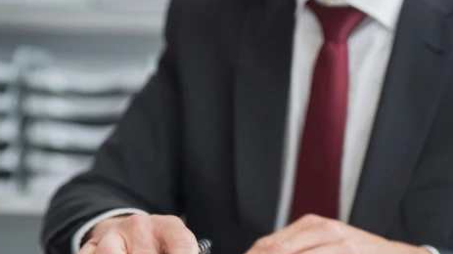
Query: Range to the white shirt cuff at 97,221?
Result: Approximately 1.14 m
Query: Is the breadth of the tie knot smaller than 0.07 m?
Result: Yes
Query: How far is it from the white shirt cuff at 97,221 over to the suit jacket sleeve at 124,166?
Result: Approximately 0.23 m
Query: Please tell me how long the tie knot is.
Result: Approximately 0.06 m
